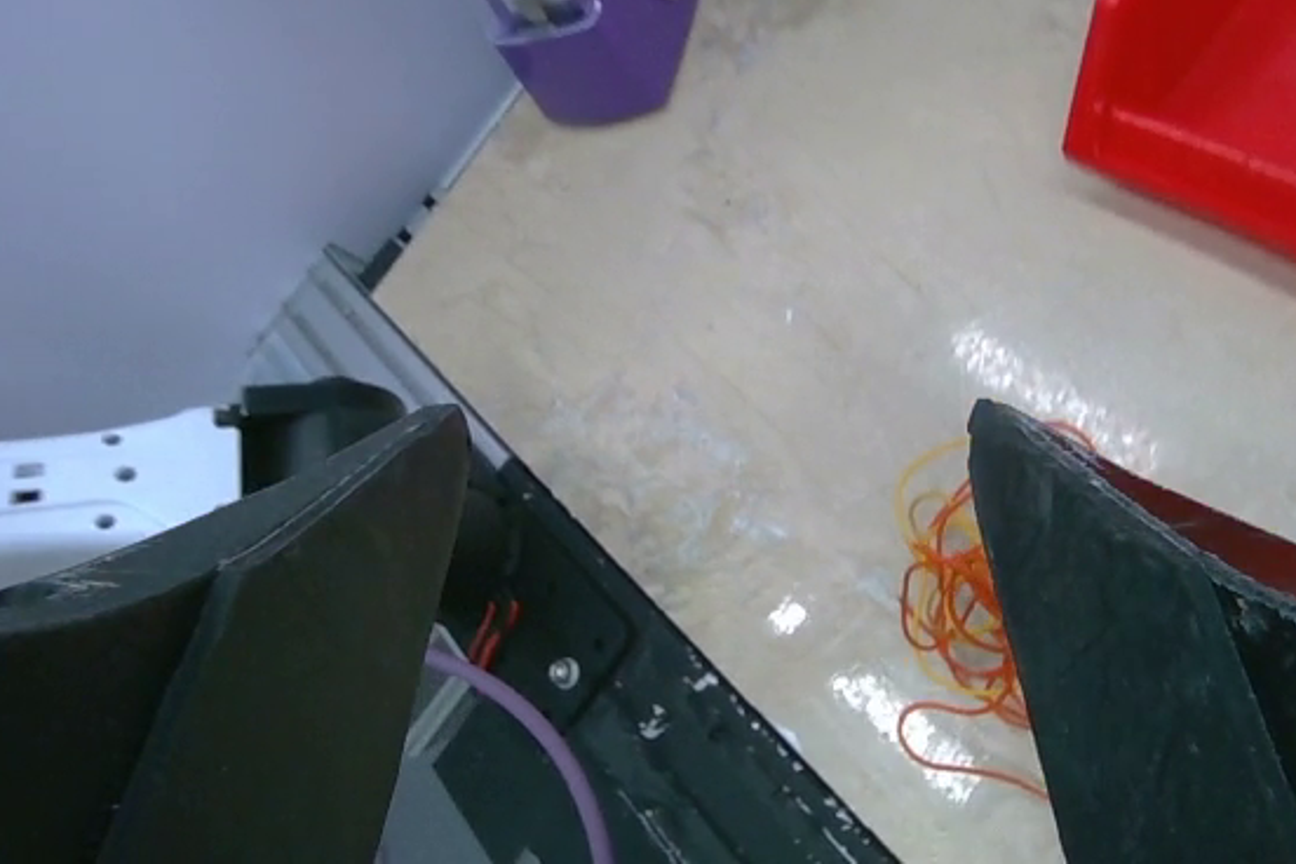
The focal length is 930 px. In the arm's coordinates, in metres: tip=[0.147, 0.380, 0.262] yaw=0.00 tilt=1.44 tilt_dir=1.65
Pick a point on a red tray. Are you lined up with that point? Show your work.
Red tray: pixel (1269, 76)
Spot straight below the gripper: (1059, 666)
Offset right in the picture ≈ 0.126 m
Offset up in the picture ≈ 0.213 m
Picture right, in the arm's axes = (cos(yaw), sin(yaw)) = (cos(0.00), sin(0.00)) = (1.000, 0.000)
Picture up, in the arm's axes = (-sin(yaw), cos(yaw)) = (0.000, 1.000)
Move = offset right × picture right + offset up × picture up = 0.126 × (1.000, 0.000) + 0.213 × (0.000, 1.000) = (0.126, 0.213) m
Goal = tip + move = (0.147, 0.380) + (0.126, 0.213) = (0.273, 0.593) m
Length of the move = √(0.126² + 0.213²) = 0.247 m
Lined up (within 0.02 m)? 0.247 ≥ 0.02, so no
